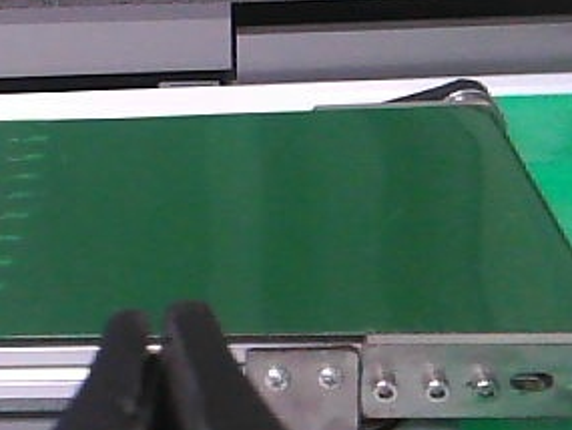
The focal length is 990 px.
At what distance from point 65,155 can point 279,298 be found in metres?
0.125

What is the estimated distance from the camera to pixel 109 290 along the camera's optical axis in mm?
319

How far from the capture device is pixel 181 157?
393mm

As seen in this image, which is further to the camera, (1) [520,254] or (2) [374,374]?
(1) [520,254]

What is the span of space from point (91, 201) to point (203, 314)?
263 mm

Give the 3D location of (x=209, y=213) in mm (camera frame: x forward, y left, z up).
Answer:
(358, 27, 0)

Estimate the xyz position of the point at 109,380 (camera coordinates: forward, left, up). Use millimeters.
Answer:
(95, 17, -16)

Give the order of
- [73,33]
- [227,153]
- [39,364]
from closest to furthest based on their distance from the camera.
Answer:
[39,364] < [227,153] < [73,33]

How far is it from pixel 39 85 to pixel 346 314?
36.4cm

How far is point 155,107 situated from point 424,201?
0.865 feet

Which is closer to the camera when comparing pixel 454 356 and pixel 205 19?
pixel 454 356

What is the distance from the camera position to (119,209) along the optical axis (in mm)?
360

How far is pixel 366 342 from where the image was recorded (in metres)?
0.302

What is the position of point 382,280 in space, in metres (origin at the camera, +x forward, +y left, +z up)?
(0.327, -0.030, -0.020)

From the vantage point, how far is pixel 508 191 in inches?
14.74

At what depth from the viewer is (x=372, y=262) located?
0.336 meters

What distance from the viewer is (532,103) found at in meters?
0.521

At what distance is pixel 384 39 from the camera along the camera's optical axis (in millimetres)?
614

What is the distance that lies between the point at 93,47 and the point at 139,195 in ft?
0.846

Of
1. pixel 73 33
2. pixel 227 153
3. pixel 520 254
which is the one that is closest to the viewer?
pixel 520 254

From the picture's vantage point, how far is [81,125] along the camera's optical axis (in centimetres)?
41.5

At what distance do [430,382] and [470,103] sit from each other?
0.166 meters

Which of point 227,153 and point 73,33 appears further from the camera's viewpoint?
point 73,33
